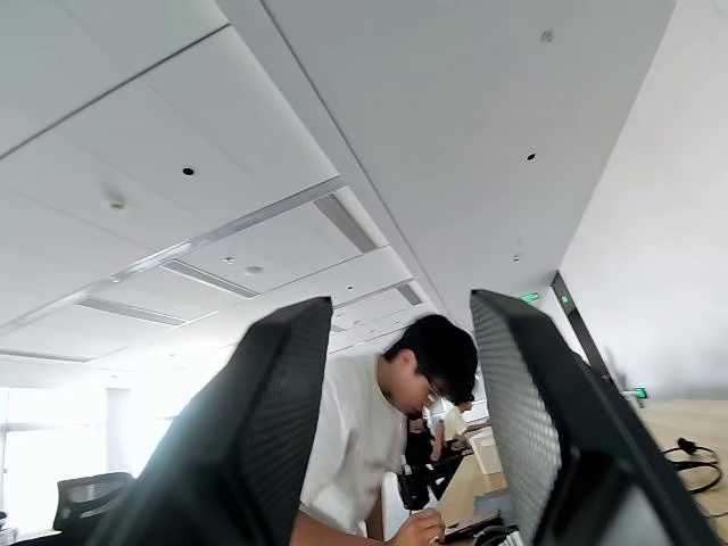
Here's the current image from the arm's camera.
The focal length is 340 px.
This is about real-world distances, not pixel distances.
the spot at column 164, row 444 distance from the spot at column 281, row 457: 2.2 cm
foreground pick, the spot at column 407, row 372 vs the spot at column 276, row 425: The spot at column 276, row 425
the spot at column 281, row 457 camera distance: 6.9 cm
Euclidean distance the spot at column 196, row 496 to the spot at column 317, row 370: 4.3 cm
